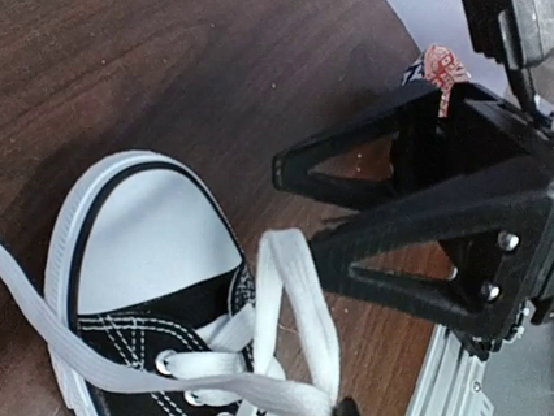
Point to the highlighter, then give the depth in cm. I can't answer that: there isn't a highlighter in the photo.
